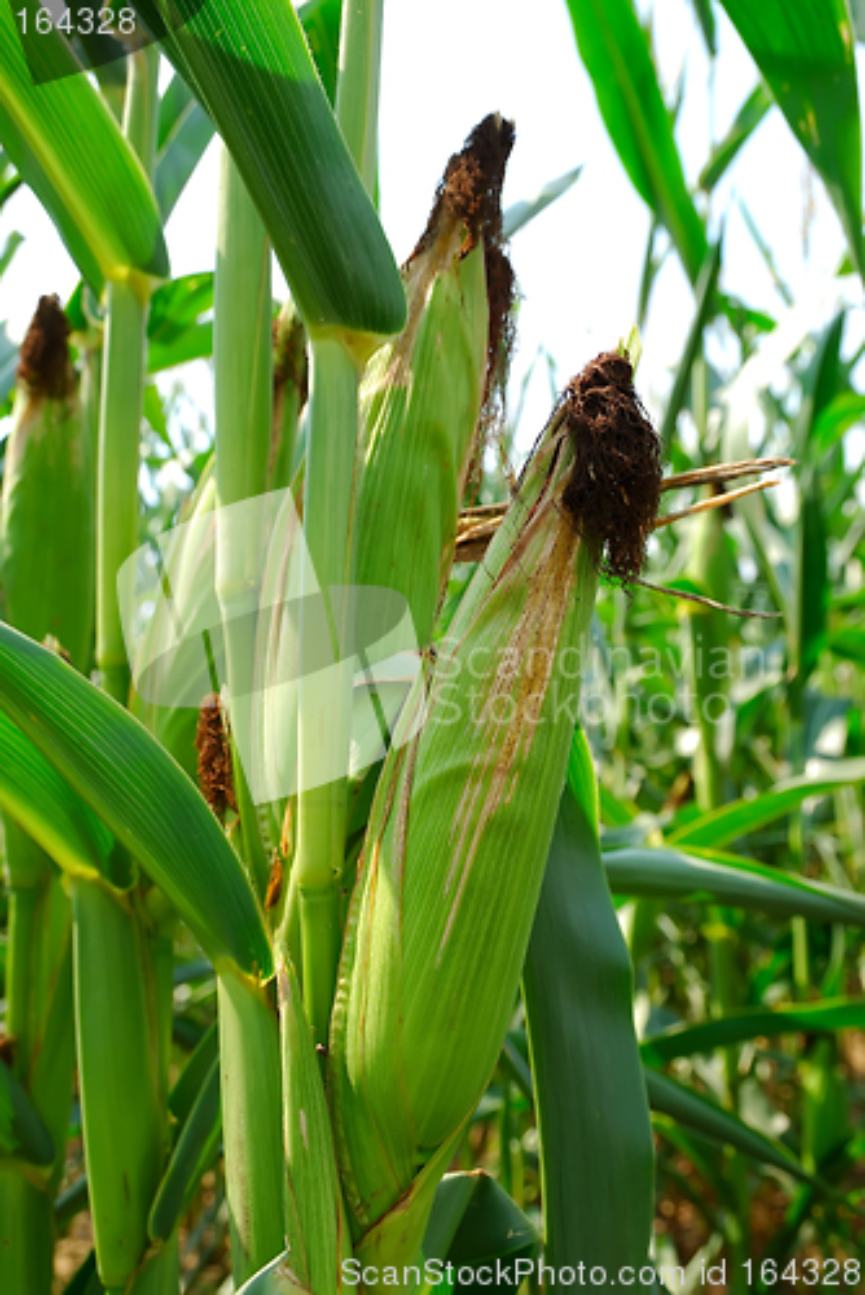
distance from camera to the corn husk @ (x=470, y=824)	34.1 cm.
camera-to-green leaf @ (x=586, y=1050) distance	40.9 cm.
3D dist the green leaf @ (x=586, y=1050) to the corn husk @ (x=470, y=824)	11.4 cm.
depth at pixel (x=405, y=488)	37.9 cm.
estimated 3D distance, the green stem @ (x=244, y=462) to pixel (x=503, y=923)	16.0 cm.
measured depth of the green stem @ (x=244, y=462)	38.7 cm.
